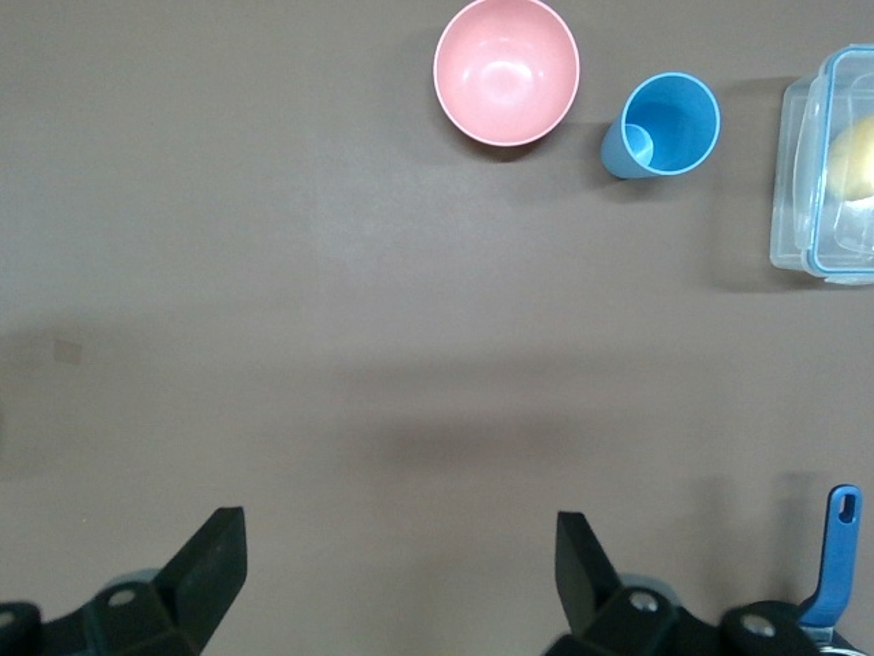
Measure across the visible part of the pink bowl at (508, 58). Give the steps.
Physical size ≈ 13.4 cm
Opposite edges: (434, 73), (579, 73)
Apparent size = 579 - 434 = 145 px
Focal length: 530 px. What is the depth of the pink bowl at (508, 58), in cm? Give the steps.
Distance = focal length × physical size / apparent size = 530 × 13.4 / 145 = 49.0 cm
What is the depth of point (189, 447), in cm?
58.2
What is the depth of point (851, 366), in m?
0.568
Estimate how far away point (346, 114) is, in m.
0.540
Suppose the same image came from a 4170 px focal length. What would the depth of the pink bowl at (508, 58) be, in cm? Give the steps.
Distance = focal length × physical size / apparent size = 4170 × 13.4 / 145 = 385.4 cm
